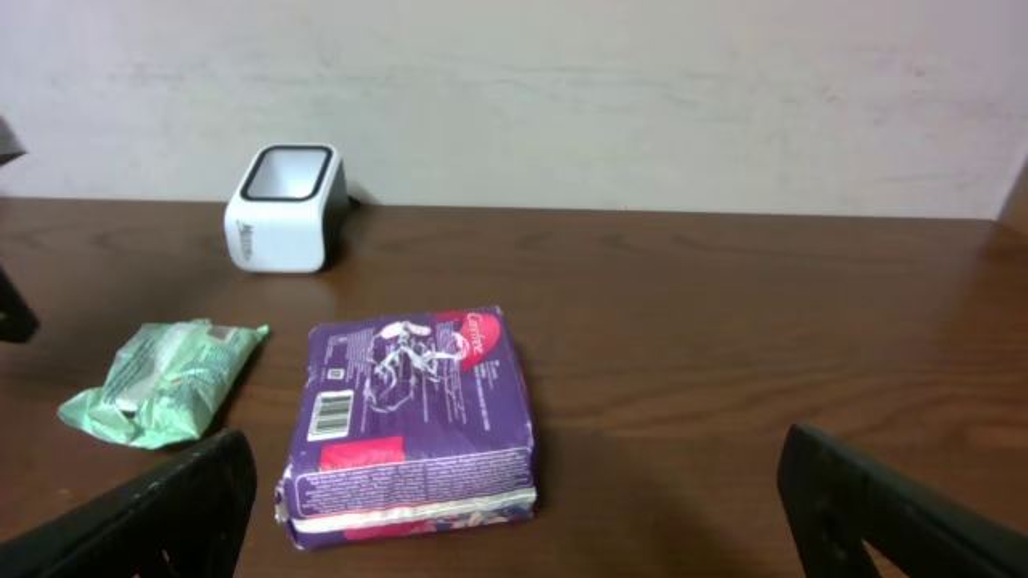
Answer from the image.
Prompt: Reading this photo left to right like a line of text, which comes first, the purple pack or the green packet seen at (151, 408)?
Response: the green packet

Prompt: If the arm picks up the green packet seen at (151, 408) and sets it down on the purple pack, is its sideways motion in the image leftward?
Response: no

